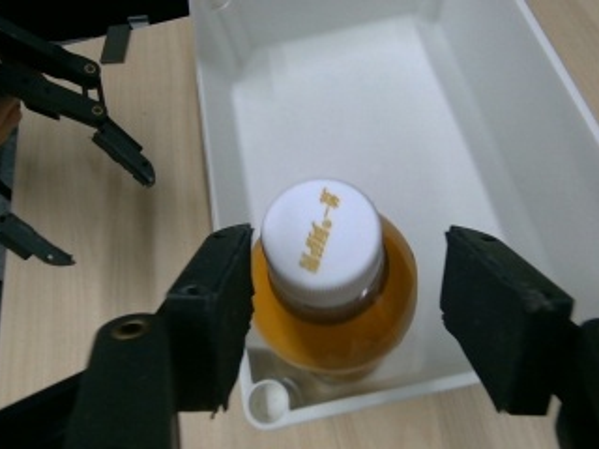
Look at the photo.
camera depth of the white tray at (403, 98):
31.7 cm
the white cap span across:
2.3 cm
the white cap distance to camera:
8.0 cm
